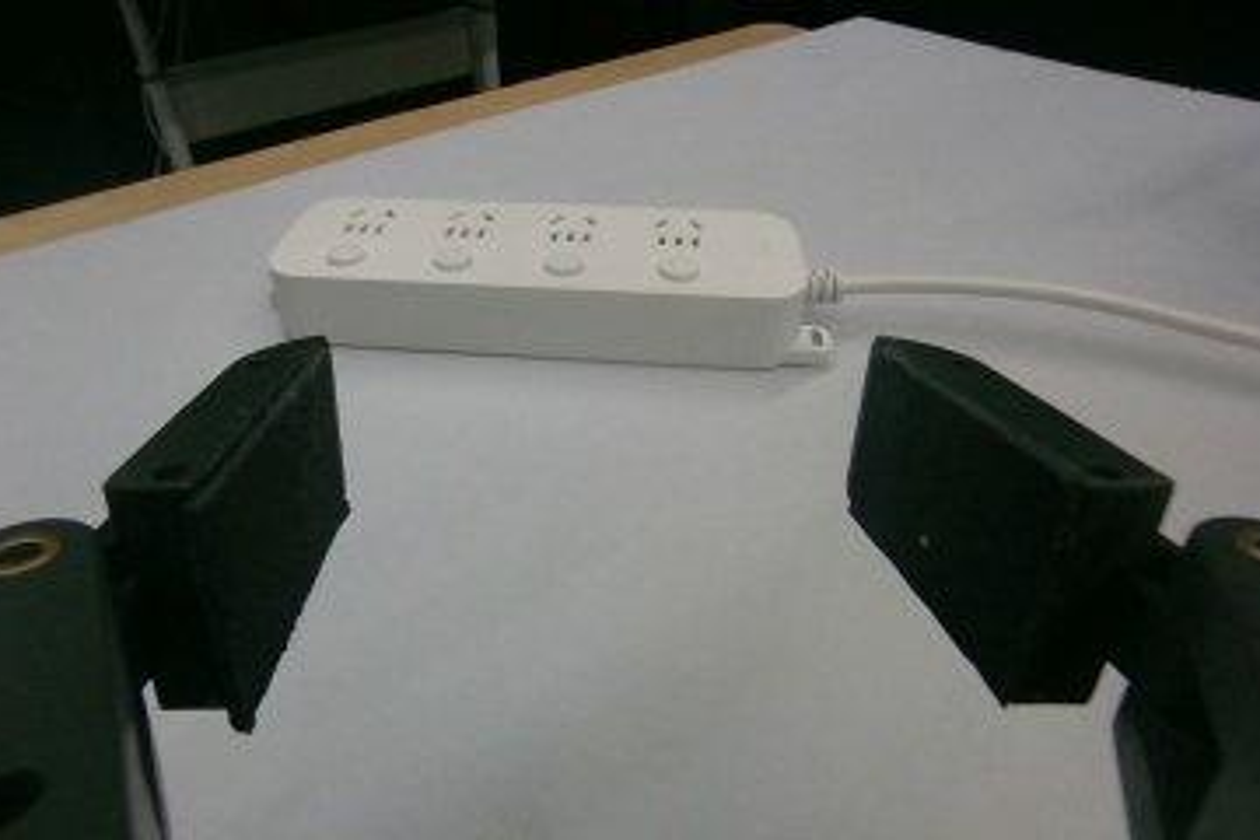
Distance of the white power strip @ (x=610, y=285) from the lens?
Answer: 10.8 in
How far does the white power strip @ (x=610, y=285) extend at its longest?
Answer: 7.7 in
